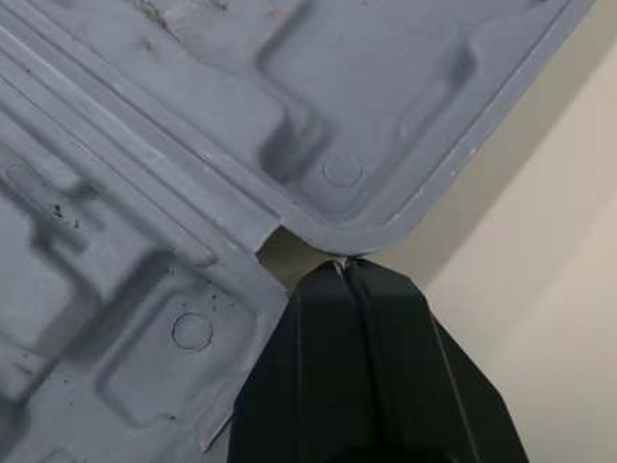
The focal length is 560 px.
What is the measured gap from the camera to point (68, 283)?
0.326 ft

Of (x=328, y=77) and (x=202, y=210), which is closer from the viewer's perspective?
(x=202, y=210)

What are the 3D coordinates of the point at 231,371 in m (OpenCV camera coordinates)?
(-0.014, 0.026, 0.102)

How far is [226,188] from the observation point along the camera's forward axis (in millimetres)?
97

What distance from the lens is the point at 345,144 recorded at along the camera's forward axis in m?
0.114

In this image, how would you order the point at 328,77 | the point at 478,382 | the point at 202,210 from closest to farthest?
the point at 478,382, the point at 202,210, the point at 328,77

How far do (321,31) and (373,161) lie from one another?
0.032m

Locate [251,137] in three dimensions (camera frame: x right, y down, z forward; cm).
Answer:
(-1.1, -1.7, 10.2)

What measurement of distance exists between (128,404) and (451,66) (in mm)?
94

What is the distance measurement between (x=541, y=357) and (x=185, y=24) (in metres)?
0.104

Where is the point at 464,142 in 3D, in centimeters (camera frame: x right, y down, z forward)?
(2.7, -1.6, 9.8)

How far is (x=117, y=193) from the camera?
0.099 m

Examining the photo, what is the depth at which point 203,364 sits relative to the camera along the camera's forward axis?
104mm

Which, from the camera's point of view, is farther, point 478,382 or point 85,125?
point 85,125

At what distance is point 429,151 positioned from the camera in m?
0.099

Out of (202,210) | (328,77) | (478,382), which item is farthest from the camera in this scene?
(328,77)

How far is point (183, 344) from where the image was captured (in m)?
0.106

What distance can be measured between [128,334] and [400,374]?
0.063 meters

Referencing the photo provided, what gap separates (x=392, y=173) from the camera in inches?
3.95

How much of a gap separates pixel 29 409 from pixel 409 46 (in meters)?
0.107

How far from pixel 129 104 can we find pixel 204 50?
0.077 feet

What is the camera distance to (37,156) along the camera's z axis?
10.4cm

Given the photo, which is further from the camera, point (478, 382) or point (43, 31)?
point (43, 31)
